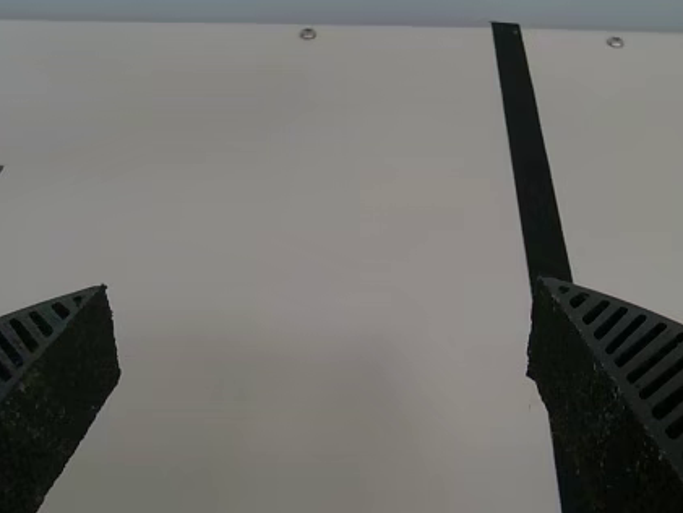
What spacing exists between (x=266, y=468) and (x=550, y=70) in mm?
382

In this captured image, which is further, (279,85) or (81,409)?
(279,85)

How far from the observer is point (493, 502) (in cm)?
27.0

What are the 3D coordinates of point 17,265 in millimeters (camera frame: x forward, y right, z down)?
(377, -189, 6)

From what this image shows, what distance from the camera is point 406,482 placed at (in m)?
0.278

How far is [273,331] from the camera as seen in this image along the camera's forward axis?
33.9cm

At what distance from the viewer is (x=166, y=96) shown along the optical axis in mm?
495

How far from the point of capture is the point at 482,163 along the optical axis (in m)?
0.431

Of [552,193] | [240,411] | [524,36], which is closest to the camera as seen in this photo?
[240,411]

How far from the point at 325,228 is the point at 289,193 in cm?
3.9

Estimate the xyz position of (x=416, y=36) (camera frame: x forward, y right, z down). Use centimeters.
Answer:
(54.8, 6.3, -18.3)

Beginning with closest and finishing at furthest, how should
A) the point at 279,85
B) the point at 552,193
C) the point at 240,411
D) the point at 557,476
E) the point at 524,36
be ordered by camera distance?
the point at 557,476
the point at 240,411
the point at 552,193
the point at 279,85
the point at 524,36

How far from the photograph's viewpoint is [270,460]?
0.945 feet

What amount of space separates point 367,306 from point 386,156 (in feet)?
0.428

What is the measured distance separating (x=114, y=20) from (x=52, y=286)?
1.156 feet

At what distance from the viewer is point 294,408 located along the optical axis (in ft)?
1.004

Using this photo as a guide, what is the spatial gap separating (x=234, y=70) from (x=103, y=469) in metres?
0.334

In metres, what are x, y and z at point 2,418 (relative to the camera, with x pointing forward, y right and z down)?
(0.087, -0.047, 0.022)

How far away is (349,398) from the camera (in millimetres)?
309

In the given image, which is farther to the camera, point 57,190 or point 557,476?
point 57,190

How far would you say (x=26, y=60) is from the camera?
0.534 meters

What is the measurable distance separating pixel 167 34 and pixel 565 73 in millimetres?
330

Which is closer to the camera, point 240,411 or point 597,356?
point 597,356
